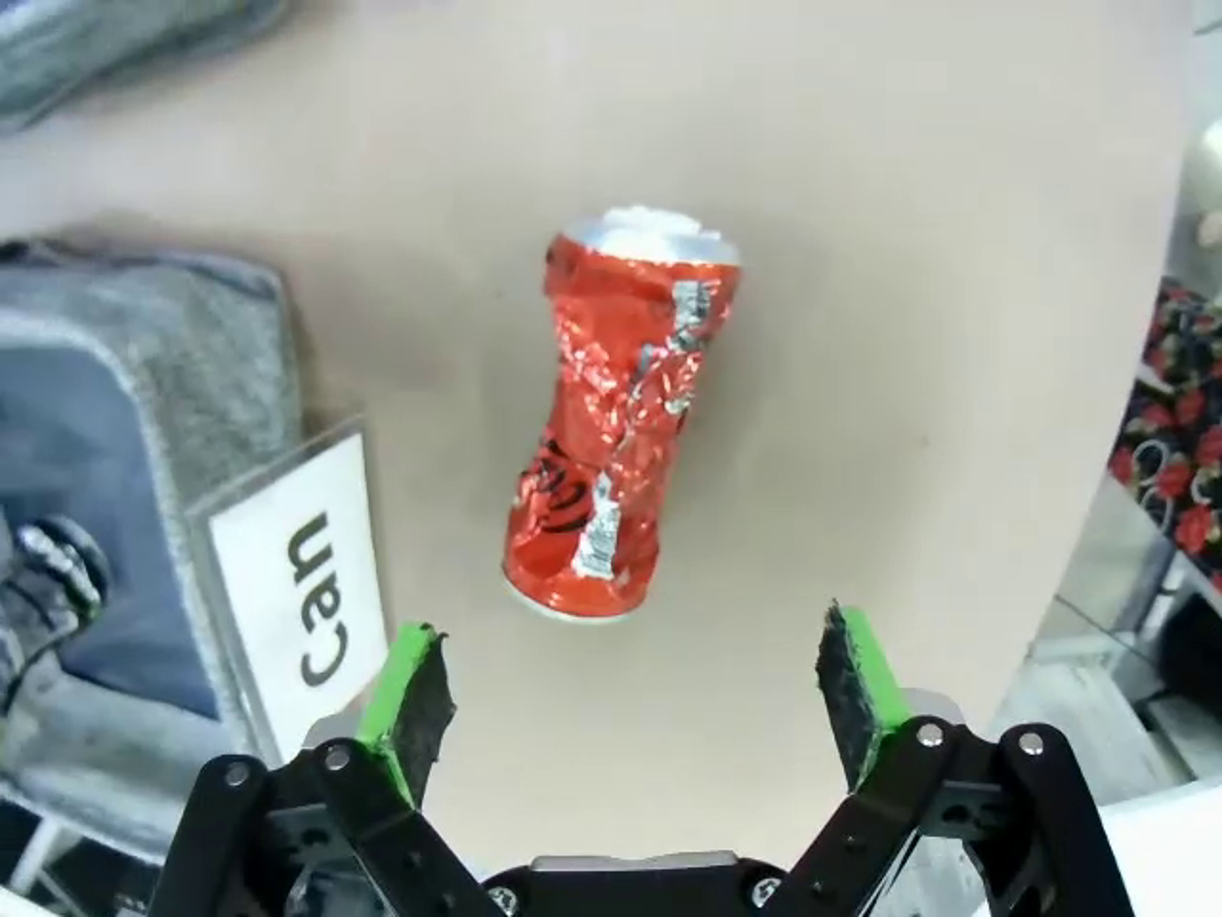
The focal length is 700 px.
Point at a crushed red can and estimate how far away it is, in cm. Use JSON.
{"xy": [642, 281], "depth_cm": 17.5}
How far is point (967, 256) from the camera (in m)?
0.211
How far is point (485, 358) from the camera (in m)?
0.234
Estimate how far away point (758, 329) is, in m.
0.227
